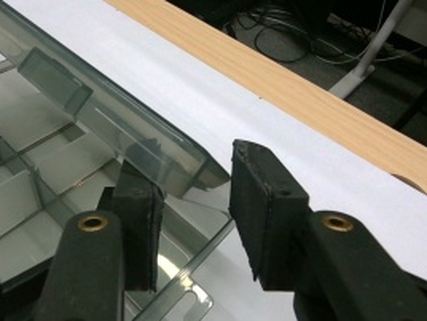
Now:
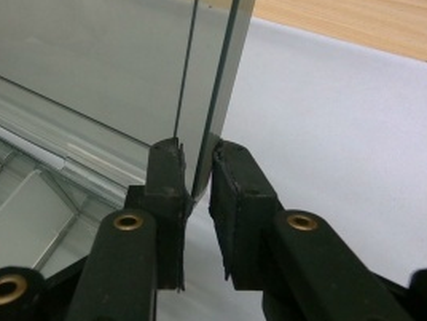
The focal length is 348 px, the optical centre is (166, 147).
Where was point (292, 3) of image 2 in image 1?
[310, 111]
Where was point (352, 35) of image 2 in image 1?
[345, 144]
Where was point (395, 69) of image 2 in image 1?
[368, 171]
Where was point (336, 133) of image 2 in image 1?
[326, 197]
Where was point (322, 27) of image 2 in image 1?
[326, 133]
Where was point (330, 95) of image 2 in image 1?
[326, 174]
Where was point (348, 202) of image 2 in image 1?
hidden
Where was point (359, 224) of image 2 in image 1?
hidden
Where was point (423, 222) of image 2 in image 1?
hidden
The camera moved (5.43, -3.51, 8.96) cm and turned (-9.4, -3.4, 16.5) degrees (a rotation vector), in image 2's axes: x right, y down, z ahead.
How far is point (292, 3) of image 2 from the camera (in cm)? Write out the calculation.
Match in image 1: (310, 111)
Lens distortion: small
With the camera's turn undone = (310, 111) rotated by (9.4, 3.4, -16.5) degrees = (315, 5)
Parallax in x = 315 - 292 = 23 px
Pixels from centre = 315 - 166 = 149 px
Depth = (focal length × move right - pixels from centre × move ahead) / parallax = (348 × 5.43 - 149 × 8.96) / 23 = (1889.64 - 1335.04) / 23 = 554.6 / 23 = 24.1 cm
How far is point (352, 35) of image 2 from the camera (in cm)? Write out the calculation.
Match in image 1: (345, 144)
Lens distortion: small
With the camera's turn undone = (345, 144) rotated by (9.4, 3.4, -16.5) degrees = (360, 29)
Parallax in x = 360 - 352 = 8 px, too small to triangulate
Depth ≈ 22.6 cm
